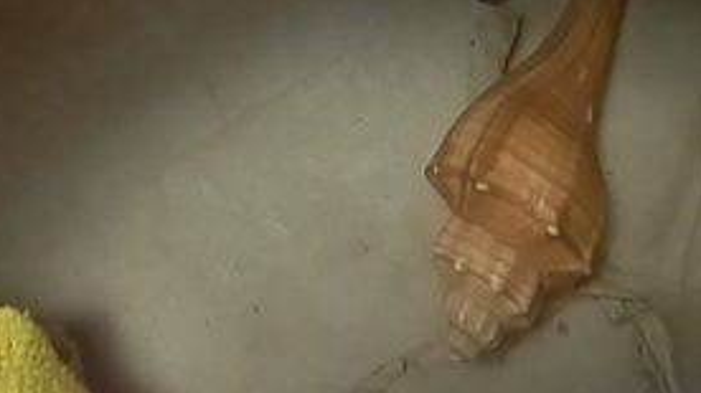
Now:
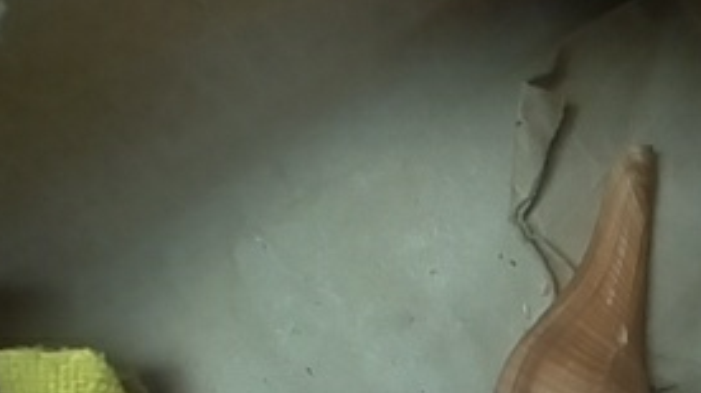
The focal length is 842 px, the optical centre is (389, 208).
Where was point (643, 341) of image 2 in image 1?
[603, 256]
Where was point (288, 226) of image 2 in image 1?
[222, 152]
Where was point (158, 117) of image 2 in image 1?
[66, 31]
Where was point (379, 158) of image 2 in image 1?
[323, 73]
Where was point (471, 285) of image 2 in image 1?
[429, 209]
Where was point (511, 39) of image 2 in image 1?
out of view
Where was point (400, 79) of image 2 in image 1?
out of view
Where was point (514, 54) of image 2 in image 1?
out of view
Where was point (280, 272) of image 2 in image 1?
[216, 203]
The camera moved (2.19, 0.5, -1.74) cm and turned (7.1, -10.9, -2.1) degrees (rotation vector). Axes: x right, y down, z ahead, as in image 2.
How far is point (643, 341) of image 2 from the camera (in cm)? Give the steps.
Match in image 1: (603, 256)
Lens distortion: small
Without the rotation = (603, 256) rotated by (-7.1, 10.9, 2.1) degrees = (786, 381)
Shift in x = 786 − 643 = 143 px
Pixels from centre = 786 − 389 = 397 px
Depth = (focal length × move right − pixels from centre × move ahead) / shift = (842 × 2.19 − 397 × (-1.74)) / 143 = (1843.98 − (-690.78)) / 143 = 2534.76 / 143 = 17.7 cm
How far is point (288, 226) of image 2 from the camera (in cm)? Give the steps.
Match in image 1: (222, 152)
Lens distortion: small
Without the rotation = (222, 152) rotated by (-7.1, 10.9, 2.1) degrees = (385, 254)
Shift in x = 385 − 288 = 97 px
Pixels from centre = 385 − 389 = -4 px
Depth = (focal length × move right − pixels from centre × move ahead) / shift = (842 × 2.19 − (-4) × (-1.74)) / 97 = (1843.98 − 6.96) / 97 = 1837.02 / 97 = 18.9 cm
